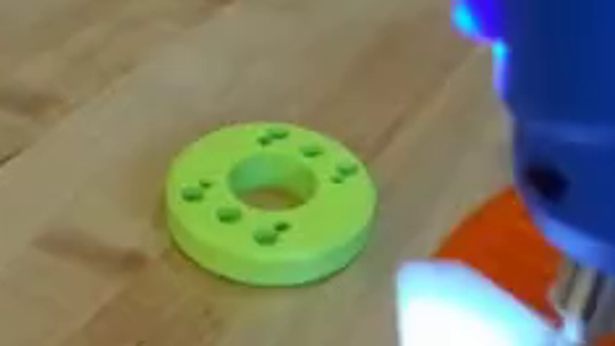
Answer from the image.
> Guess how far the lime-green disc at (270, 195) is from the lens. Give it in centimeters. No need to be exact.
42 cm, roughly.
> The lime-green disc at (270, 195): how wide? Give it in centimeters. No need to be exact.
Something like 9 cm.
